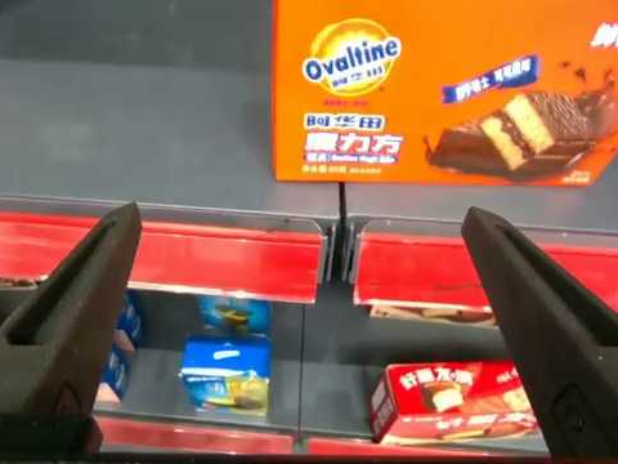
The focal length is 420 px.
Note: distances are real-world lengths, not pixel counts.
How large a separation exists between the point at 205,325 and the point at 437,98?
1.629 feet

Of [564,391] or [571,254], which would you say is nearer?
[564,391]

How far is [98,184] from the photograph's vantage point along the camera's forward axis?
0.233 m

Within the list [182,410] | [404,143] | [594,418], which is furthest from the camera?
[182,410]

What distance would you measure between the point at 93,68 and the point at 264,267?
0.213 meters

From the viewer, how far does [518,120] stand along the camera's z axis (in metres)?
0.214

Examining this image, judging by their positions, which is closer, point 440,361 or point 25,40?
point 25,40

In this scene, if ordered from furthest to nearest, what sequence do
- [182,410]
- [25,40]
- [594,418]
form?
[182,410] → [25,40] → [594,418]

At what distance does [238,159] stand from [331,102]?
76 millimetres

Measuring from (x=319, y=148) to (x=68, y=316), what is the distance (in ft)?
0.543

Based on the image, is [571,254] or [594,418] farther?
[571,254]

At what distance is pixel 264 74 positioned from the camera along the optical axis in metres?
0.311

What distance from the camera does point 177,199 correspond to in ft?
0.752

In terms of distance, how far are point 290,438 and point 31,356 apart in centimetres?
54.8

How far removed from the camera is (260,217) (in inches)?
8.93

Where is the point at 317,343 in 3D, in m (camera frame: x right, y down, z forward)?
(0.010, 0.164, 0.626)

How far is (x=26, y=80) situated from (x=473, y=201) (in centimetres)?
31.6

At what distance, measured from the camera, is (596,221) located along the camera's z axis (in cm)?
23.9

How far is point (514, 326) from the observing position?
0.102 m

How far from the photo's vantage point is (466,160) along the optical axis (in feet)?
0.766

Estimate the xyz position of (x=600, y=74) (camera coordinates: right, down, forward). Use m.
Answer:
(0.128, -0.070, 0.196)

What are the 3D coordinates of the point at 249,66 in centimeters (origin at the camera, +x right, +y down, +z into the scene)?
(-4.7, -12.6, 31.7)

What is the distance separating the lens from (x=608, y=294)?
23.7cm
